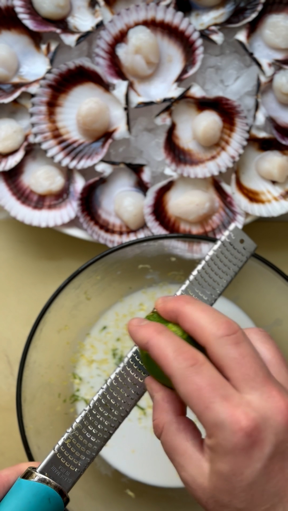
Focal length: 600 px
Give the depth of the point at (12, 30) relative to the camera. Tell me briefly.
Estimated at 47.5 cm.
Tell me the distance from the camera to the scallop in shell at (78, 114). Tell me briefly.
The depth is 46.5 cm.
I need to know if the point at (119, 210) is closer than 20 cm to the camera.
No.
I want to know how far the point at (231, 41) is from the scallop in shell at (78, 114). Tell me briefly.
They're about 13.3 cm apart.
